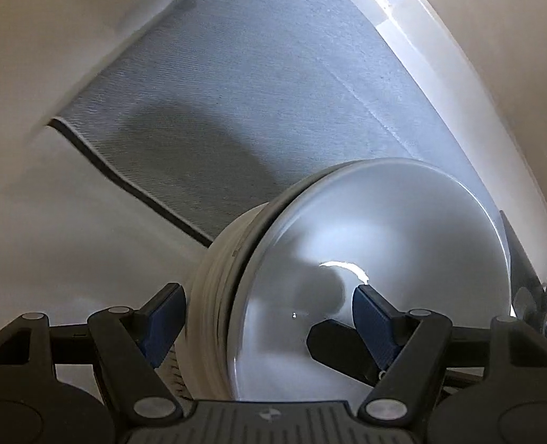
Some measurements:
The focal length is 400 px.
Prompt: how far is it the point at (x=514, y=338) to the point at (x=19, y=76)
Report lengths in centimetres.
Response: approx. 22.5 centimetres

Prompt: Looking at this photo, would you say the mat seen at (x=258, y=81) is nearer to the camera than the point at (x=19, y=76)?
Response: no

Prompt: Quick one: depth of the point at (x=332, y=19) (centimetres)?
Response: approx. 32.4 centimetres

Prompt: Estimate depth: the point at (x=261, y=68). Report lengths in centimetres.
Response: approx. 26.1 centimetres

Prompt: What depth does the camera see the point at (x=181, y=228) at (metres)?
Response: approx. 0.200 metres

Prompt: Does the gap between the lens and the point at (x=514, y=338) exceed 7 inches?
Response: no

